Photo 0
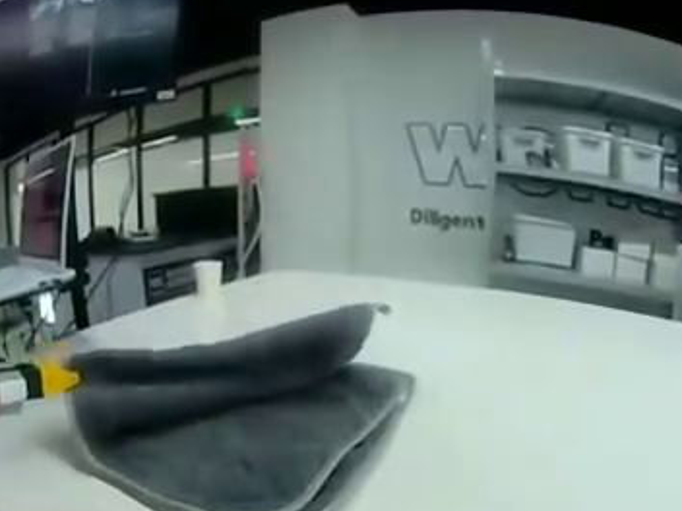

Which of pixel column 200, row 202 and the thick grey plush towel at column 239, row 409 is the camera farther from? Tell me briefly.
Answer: Probably pixel column 200, row 202.
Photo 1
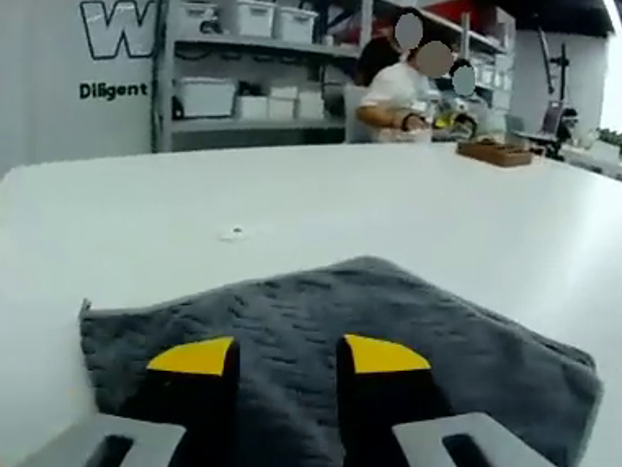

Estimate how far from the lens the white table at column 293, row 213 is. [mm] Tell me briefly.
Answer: Estimated at 593 mm.
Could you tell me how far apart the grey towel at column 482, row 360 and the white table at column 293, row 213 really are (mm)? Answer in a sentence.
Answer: My estimate is 404 mm.
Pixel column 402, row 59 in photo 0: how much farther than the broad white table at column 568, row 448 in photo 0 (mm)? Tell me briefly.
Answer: About 2460 mm.
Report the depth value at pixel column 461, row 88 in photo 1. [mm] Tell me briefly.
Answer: Roughly 2365 mm.
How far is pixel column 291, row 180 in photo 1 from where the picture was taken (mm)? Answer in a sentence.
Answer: Pixel column 291, row 180 in photo 1 sits about 779 mm away.
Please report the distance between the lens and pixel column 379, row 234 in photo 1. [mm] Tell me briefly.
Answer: Close to 534 mm.
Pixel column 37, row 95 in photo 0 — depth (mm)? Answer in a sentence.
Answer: That's 539 mm.
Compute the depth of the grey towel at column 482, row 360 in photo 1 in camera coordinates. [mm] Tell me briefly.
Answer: Roughly 265 mm.
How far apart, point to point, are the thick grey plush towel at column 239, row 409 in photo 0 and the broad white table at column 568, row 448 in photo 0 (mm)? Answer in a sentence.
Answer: My estimate is 352 mm.
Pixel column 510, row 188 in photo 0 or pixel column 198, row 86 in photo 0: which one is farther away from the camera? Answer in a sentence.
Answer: Pixel column 198, row 86 in photo 0 is the more distant one.
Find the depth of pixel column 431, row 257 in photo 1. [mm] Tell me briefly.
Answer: Somewhere near 474 mm.
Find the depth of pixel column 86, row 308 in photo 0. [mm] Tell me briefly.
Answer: 783 mm or so.
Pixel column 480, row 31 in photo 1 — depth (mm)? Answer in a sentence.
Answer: It's 4047 mm away.
